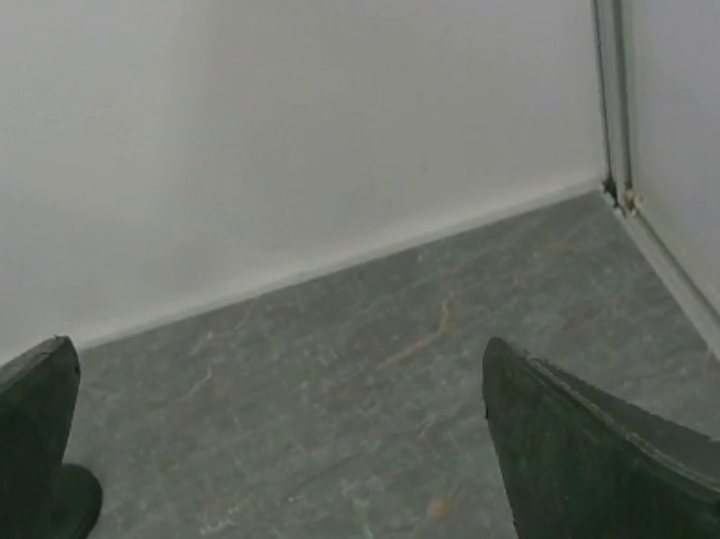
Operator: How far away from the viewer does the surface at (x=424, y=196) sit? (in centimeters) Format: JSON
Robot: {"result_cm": 86.7}
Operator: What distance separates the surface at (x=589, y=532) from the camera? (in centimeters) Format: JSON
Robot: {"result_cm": 10.2}
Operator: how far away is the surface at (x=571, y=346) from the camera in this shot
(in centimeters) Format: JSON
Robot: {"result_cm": 70.2}
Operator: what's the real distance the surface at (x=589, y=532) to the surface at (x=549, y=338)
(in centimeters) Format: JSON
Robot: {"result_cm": 63.0}
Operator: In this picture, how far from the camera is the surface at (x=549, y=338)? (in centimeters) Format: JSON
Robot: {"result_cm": 71.3}
